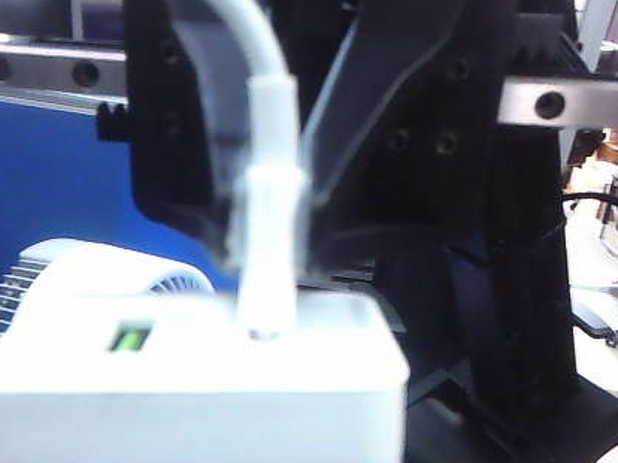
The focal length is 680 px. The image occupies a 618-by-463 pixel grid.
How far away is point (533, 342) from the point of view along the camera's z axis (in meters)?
0.32

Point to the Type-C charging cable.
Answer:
(272,188)

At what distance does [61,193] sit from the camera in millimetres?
806

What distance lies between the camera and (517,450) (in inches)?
13.99

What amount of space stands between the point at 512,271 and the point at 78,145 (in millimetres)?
615

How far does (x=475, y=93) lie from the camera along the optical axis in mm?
141

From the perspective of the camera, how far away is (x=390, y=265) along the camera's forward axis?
1907 mm

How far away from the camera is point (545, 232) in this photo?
300 mm

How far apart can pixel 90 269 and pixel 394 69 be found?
19.91 inches

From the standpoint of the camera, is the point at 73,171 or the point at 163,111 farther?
the point at 73,171

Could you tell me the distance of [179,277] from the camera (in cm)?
62.0

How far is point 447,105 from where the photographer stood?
142 millimetres

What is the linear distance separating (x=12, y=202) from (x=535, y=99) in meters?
0.77

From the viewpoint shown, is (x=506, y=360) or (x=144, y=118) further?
(x=506, y=360)

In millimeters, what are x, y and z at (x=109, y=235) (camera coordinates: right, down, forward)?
(-246, 5, 825)

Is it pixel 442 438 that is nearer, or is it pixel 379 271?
pixel 442 438

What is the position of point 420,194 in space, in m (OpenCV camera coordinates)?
(0.024, -0.008, 0.147)

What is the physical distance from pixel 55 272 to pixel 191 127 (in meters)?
0.48
